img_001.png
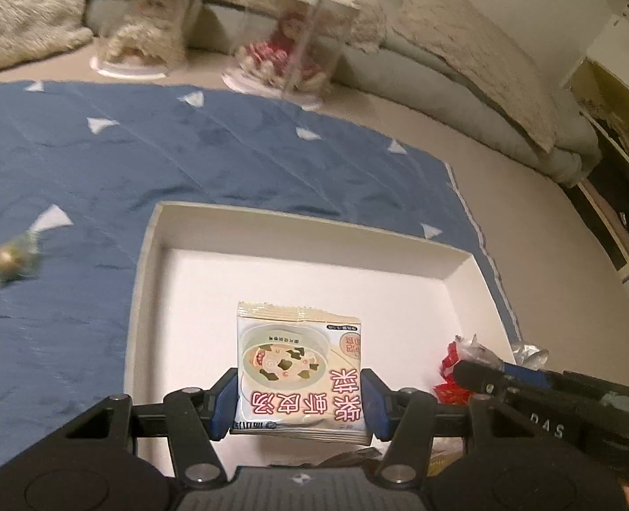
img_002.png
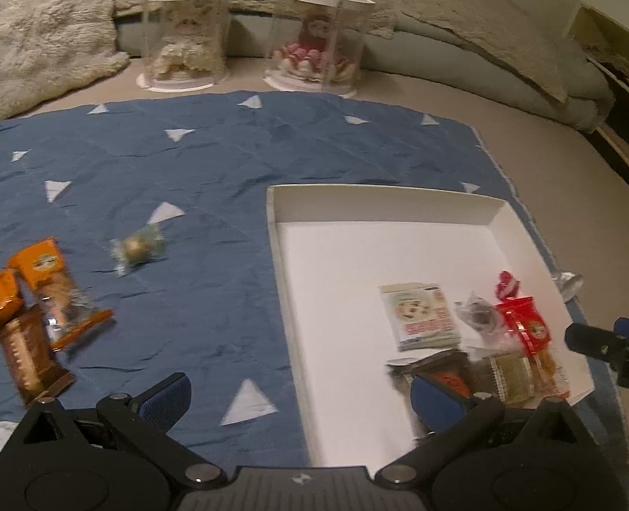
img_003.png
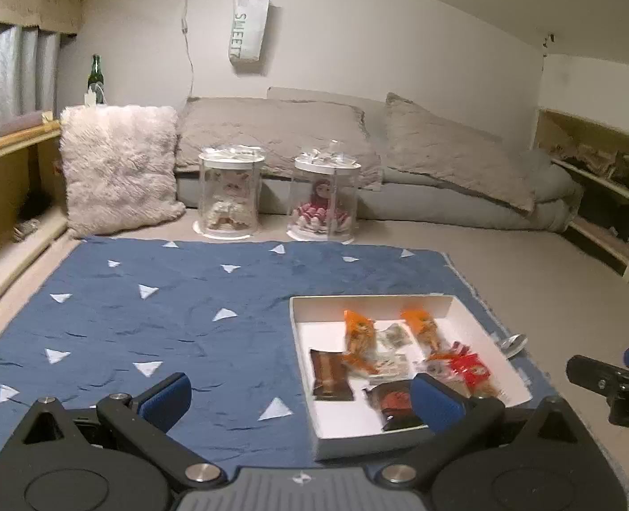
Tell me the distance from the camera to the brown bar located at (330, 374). 43.5 cm.
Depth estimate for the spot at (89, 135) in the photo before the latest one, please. 39.3 cm.
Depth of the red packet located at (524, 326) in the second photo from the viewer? 30.6 cm.
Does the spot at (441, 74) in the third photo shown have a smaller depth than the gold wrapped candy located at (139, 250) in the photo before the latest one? Nope.
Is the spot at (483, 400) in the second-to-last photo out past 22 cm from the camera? Nope.
